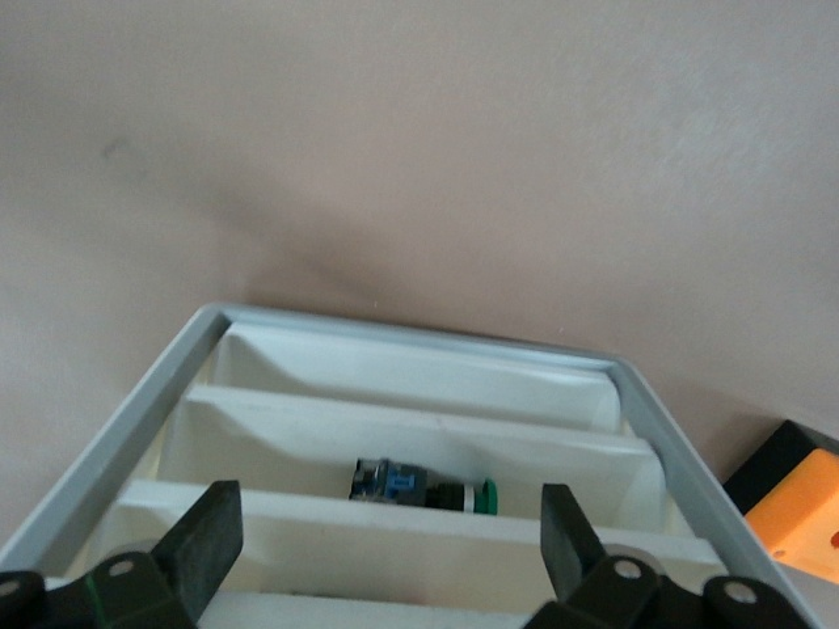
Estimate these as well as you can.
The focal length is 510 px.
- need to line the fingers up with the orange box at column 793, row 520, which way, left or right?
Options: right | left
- right
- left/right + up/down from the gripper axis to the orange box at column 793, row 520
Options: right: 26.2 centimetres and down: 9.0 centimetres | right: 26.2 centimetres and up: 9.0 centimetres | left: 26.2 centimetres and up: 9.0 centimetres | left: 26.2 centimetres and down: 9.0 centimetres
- right: 26.2 centimetres and down: 9.0 centimetres
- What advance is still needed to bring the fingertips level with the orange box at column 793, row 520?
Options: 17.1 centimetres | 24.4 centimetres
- 17.1 centimetres
